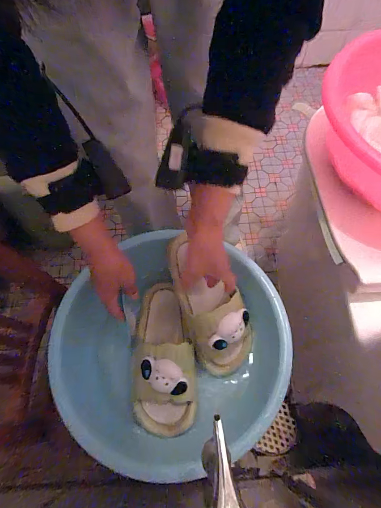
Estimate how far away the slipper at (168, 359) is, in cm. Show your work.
Edge pixels: (164, 283), (164, 436)
True size across the view: about 24.6 cm
Size in pixels = 436 - 283 = 153 px
Focal length: about 290 px
Depth = focal length * true size / size in pixels = 290 * 24.6 / 153 = 46.6 cm
